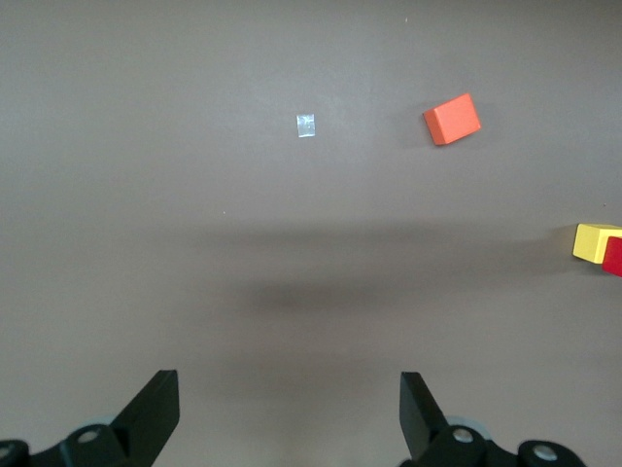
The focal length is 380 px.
Q: Not the pixel distance, the real one: how far is the spot at (597, 304) from the spot at (17, 374) in inches? Digits only.
A: 36.9
Q: Not the pixel distance, the real one: how far is the spot at (174, 408) from the spot at (135, 295) in inches? Digits only.
A: 19.2
Q: Not the pixel distance, the real one: how far is the spot at (163, 377) from the spot at (499, 174) in inches? Digits only.
A: 21.2
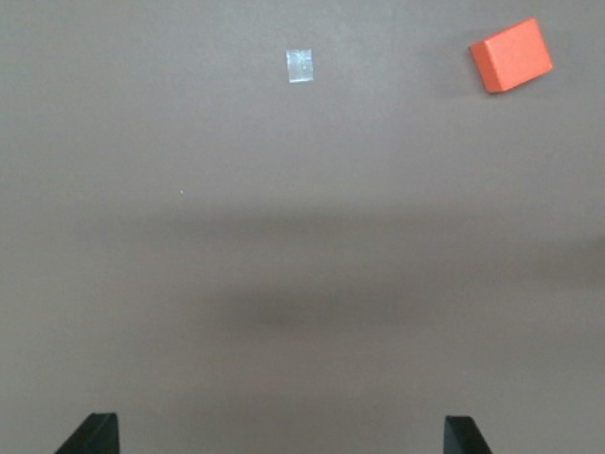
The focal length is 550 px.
Q: Not the pixel distance, the real one: how far is the spot at (207, 409) from the spot at (10, 120) in inches? Digits only.
A: 14.3
Q: Not the pixel distance, the real one: how far is the spot at (225, 197) from the spot at (309, 380) in inches? Digits only.
A: 8.6
Q: Not the pixel distance, the real one: how far is the spot at (530, 379) from the spot at (551, 174) in inches? Digits only.
A: 8.8
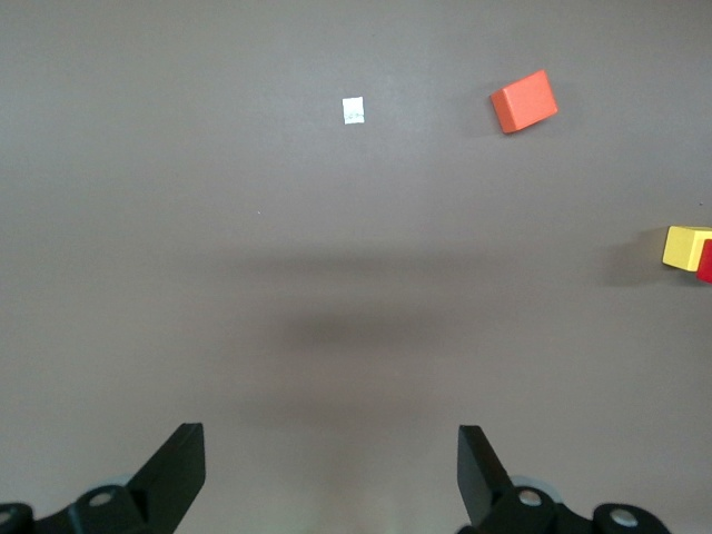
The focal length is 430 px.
Q: Not the pixel distance, the real one: how far is the spot at (272, 238) from the spot at (656, 382) in inches? Digits only.
A: 22.4
Q: Not the pixel distance, the real one: how far is the spot at (69, 94) from the spot at (454, 89) in inches? Digits only.
A: 18.4
Q: Not the pixel distance, the real one: how far is the spot at (265, 272) from the spot at (427, 20) in inches? Digits only.
A: 14.3
